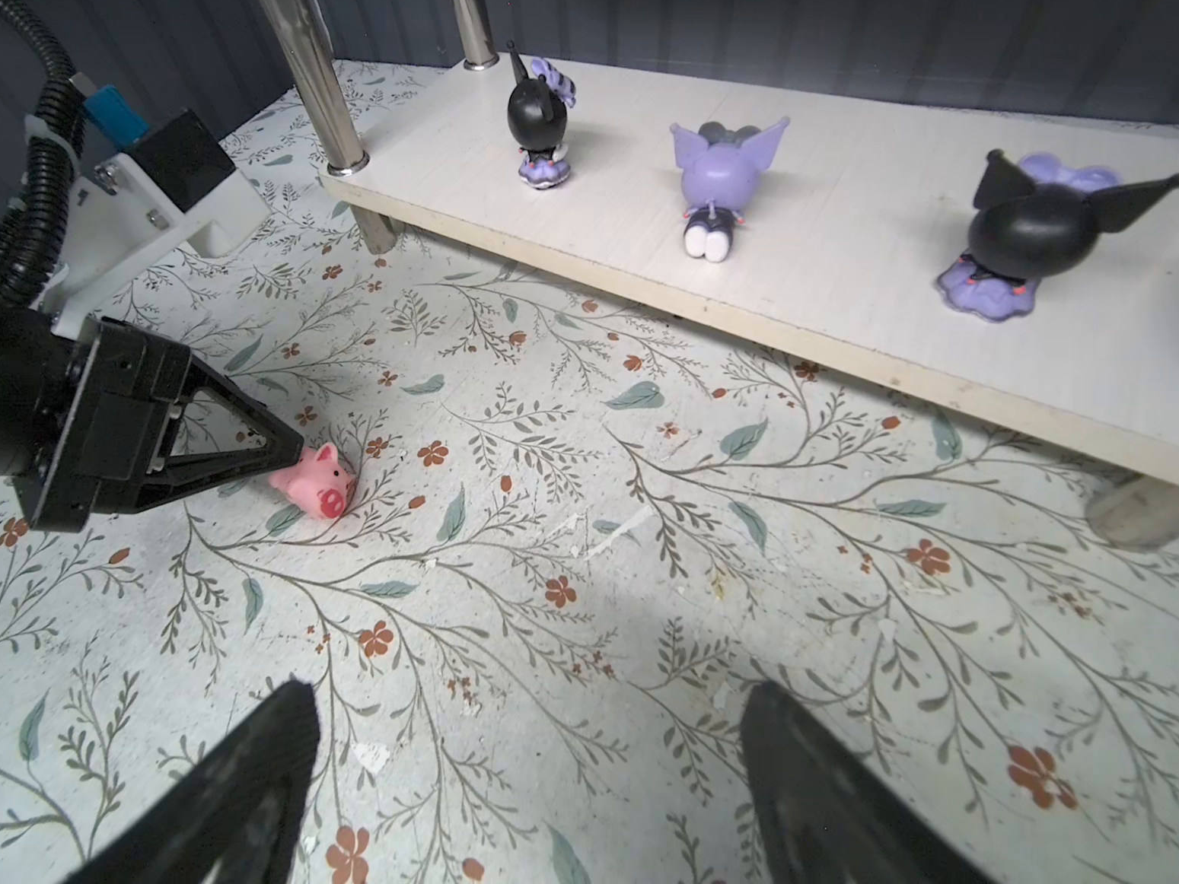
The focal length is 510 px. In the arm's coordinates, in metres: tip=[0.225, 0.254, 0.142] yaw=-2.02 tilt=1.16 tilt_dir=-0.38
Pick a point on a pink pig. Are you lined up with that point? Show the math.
Pink pig: pixel (316, 482)
Going straight down, the gripper lands at: (574, 789)
Error right in the picture ≈ -0.122 m
Error up in the picture ≈ 0.121 m
Picture right, in the arm's axes = (cos(yaw), sin(yaw)) = (cos(-2.02), sin(-2.02)) = (-0.434, -0.901)
Picture up, in the arm's axes = (-sin(yaw), cos(yaw)) = (0.901, -0.434)
Move = error right × picture right + error up × picture up = -0.122 × (-0.434, -0.901) + 0.121 × (0.901, -0.434) = (0.162, 0.057) m
New position = tip + move = (0.225, 0.254) + (0.162, 0.057) = (0.387, 0.311) m
Length of the move = √(0.162² + 0.057²) = 0.172 m
Lined up (within 0.02 m)? 0.172 ≥ 0.02, so no
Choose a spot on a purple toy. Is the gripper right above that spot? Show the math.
Purple toy: pixel (721, 159)
Going straight down, the gripper lands at: (574, 789)
Error right in the picture ≈ 0.090 m
Error up in the picture ≈ 0.219 m
Picture right, in the arm's axes = (cos(yaw), sin(yaw)) = (cos(-2.02), sin(-2.02)) = (-0.434, -0.901)
Picture up, in the arm's axes = (-sin(yaw), cos(yaw)) = (0.901, -0.434)
Move = error right × picture right + error up × picture up = 0.090 × (-0.434, -0.901) + 0.219 × (0.901, -0.434) = (0.158, -0.176) m
New position = tip + move = (0.225, 0.254) + (0.158, -0.176) = (0.383, 0.078) m
Length of the move = √(0.158² + (-0.176)²) = 0.237 m
Lined up (within 0.02 m)? 0.237 ≥ 0.02, so no
